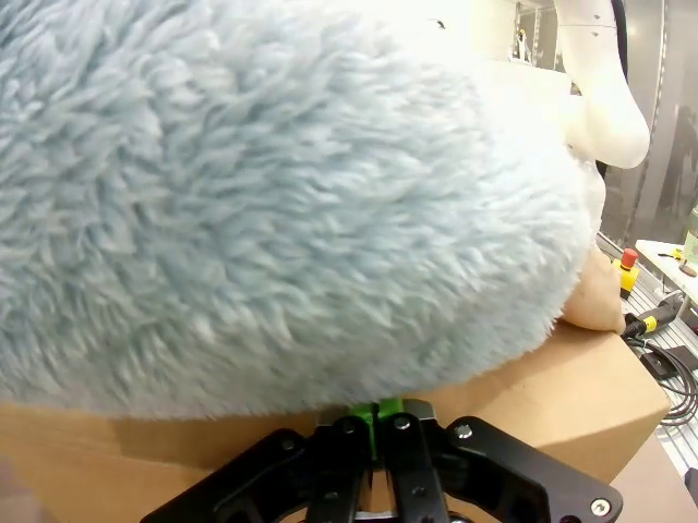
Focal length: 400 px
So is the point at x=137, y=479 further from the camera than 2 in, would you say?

yes

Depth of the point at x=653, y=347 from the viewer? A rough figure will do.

It's about 54 cm away.

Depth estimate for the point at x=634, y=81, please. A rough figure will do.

220 cm, roughly.

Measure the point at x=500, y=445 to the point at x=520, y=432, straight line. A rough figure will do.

Best guess: 6 cm.

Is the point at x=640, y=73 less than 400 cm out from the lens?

yes

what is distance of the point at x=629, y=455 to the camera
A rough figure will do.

Roughly 16 cm from the viewpoint.

